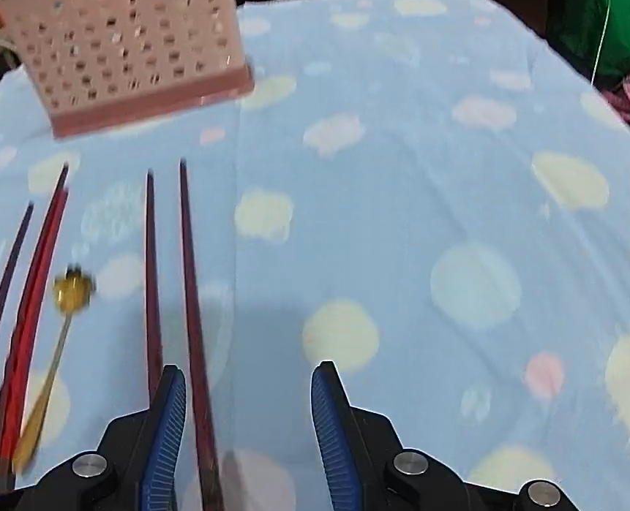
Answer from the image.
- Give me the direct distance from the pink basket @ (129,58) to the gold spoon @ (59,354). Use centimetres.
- 23.0 cm.
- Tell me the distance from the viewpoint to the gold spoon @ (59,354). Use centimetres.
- 20.5 cm.
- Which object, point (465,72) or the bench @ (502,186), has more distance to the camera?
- Point (465,72).
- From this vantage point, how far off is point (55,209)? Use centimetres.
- 27.7 cm.
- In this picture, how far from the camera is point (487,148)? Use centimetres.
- 27.2 cm.
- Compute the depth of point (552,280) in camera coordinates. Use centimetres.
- 20.5 cm.
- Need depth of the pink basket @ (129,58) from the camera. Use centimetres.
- 30.5 cm.
